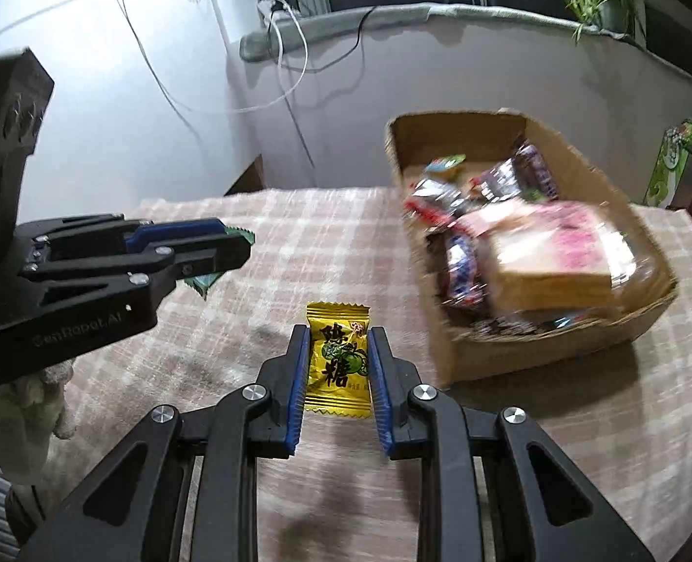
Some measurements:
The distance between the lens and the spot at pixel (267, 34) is 46.2 centimeters.
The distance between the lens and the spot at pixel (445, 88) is 49.6 centimeters.
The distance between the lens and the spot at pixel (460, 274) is 17.5 centimeters.
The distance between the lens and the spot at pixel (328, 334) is 12.0 centimeters.
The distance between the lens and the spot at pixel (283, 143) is 68.6 centimeters.
